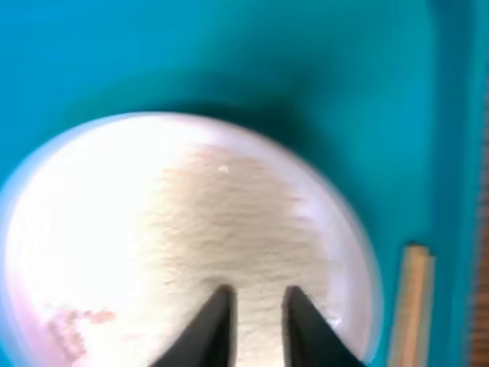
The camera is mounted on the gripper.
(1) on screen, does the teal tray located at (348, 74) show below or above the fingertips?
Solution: In the photo, the teal tray located at (348, 74) is above the fingertips.
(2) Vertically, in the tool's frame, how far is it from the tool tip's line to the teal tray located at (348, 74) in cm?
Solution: Offset is 5.2 centimeters up.
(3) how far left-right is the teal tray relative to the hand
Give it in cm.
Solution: About 4.1 centimeters to the right, I think.
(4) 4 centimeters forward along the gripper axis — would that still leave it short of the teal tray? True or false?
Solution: True
